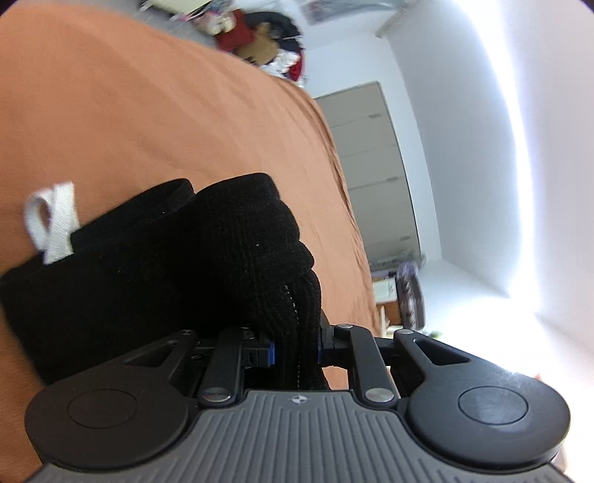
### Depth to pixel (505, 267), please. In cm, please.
292.4 centimeters.

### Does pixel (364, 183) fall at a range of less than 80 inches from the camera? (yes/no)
No.

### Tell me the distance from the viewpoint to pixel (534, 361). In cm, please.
188.4 centimeters.

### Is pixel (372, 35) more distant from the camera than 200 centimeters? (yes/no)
Yes.

